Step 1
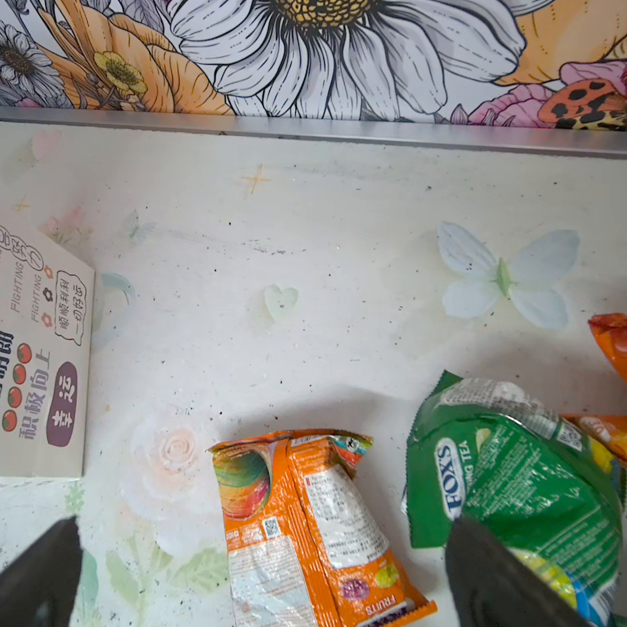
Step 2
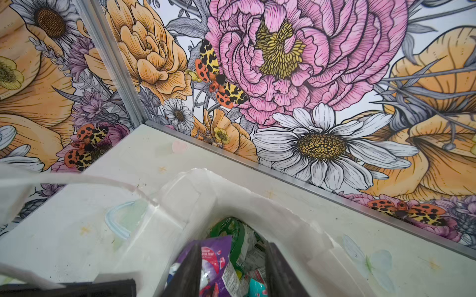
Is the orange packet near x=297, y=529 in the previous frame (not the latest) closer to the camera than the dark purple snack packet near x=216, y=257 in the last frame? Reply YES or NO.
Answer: NO
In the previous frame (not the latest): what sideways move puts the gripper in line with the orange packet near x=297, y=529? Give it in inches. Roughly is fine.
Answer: 1 in to the right
